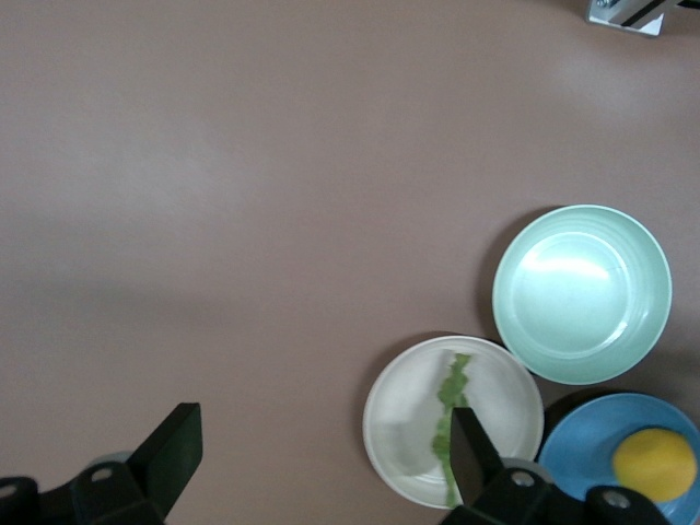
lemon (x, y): (655,463)
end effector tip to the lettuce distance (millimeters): 344
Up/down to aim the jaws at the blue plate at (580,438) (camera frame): down
